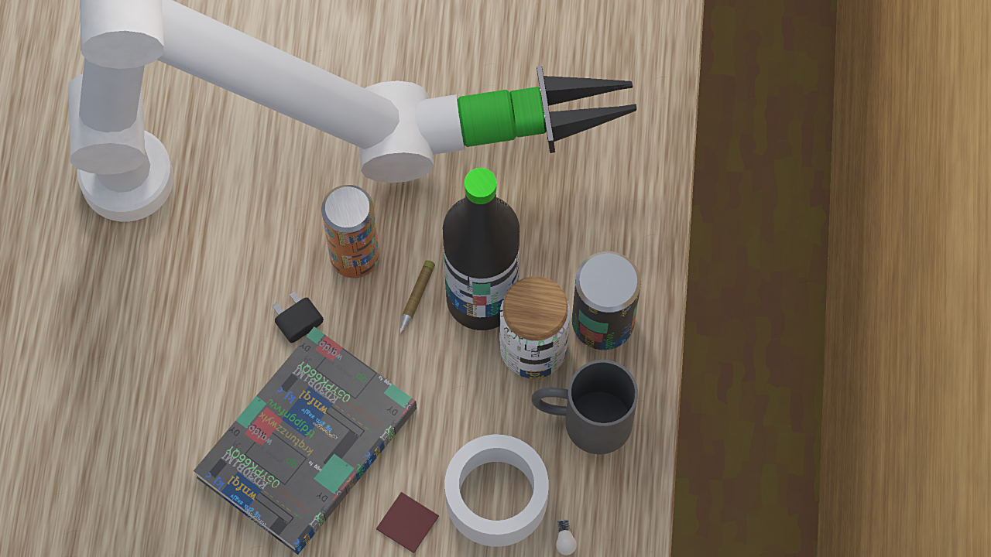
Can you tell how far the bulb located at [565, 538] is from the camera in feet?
7.6 ft
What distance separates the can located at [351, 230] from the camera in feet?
7.6 ft
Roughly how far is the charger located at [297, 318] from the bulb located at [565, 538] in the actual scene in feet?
1.2 ft
